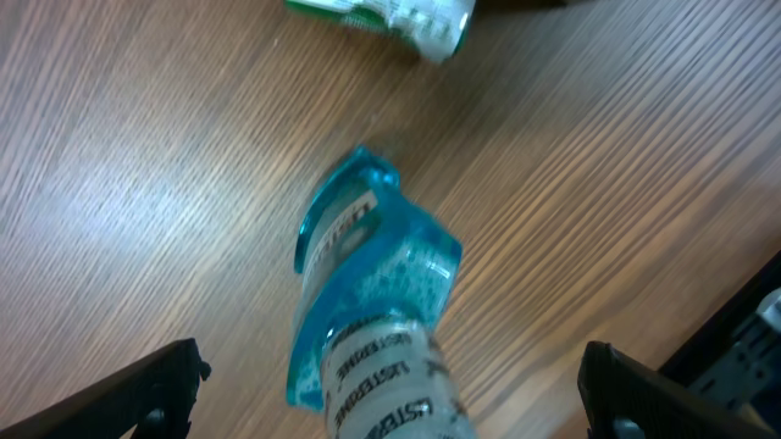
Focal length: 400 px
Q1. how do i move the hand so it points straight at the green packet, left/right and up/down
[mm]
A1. 19 right; 74 up

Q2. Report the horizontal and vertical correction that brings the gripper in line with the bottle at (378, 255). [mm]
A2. 3 left; 14 up

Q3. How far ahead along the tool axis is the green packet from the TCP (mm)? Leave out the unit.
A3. 135

